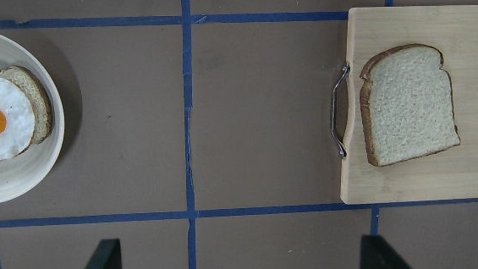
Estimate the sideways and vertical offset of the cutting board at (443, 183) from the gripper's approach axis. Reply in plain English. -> Shift 280 millimeters right and 78 millimeters down.
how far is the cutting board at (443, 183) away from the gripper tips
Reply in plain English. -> The cutting board at (443, 183) is 435 millimeters away.
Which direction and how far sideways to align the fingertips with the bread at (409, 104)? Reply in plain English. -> Maybe 219 millimeters right.
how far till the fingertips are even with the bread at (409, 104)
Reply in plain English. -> About 301 millimeters.
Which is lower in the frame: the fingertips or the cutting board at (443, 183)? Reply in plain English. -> The fingertips are lower in the frame.
